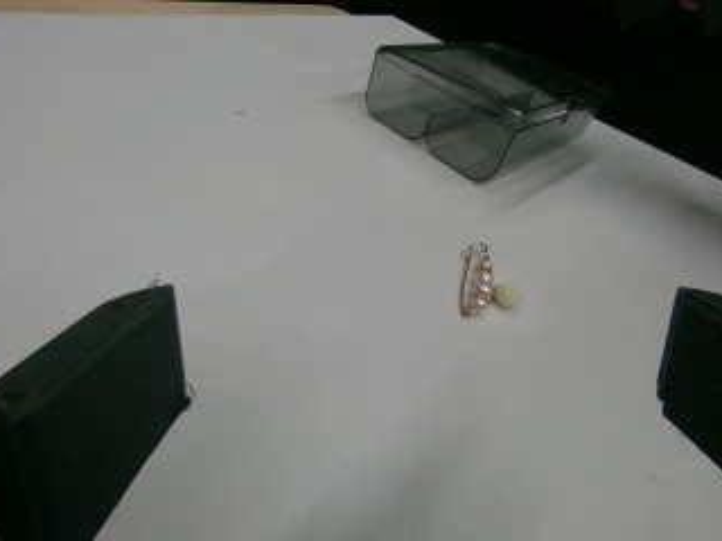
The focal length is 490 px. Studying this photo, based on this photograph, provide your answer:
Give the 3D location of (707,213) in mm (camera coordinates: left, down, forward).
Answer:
(-305, -51, 419)

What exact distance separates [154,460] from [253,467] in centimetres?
2.9

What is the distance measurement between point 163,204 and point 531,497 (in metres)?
0.20

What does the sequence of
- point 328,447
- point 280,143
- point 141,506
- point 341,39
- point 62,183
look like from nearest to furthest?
point 141,506 → point 328,447 → point 62,183 → point 280,143 → point 341,39

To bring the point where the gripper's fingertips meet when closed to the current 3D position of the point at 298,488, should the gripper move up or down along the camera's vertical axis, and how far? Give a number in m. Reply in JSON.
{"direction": "down", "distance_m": 0.060}

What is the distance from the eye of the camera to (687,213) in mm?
406

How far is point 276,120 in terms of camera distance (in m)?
0.33

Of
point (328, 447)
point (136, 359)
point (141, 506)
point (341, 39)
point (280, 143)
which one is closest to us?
point (136, 359)

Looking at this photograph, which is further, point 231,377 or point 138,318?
point 231,377

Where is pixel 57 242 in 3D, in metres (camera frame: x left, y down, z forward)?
(0.122, -0.011, 0.200)

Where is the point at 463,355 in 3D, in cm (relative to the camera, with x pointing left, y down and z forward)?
(-4.5, 3.7, 21.2)

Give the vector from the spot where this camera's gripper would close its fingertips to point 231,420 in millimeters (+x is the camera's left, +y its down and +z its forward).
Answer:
(56, 42, 49)

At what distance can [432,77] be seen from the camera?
1.061ft

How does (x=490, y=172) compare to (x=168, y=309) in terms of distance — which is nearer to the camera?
(x=168, y=309)

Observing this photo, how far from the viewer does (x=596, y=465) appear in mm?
186

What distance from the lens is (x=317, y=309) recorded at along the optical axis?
0.21 metres

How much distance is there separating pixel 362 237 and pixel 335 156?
0.08 metres

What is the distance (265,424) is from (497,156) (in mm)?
231

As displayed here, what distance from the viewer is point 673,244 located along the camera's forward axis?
1.160ft

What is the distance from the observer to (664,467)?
19.4 centimetres

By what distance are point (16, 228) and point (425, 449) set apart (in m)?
0.18

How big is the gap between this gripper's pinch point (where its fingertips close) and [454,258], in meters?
0.16

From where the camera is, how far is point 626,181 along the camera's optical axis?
0.42 m

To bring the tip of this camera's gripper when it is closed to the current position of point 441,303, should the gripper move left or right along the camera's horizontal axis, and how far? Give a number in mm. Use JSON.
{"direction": "right", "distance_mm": 25}

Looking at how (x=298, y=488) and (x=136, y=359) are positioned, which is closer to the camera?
(x=136, y=359)

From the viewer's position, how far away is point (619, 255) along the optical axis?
1.040 ft

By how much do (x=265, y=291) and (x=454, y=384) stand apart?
0.09m
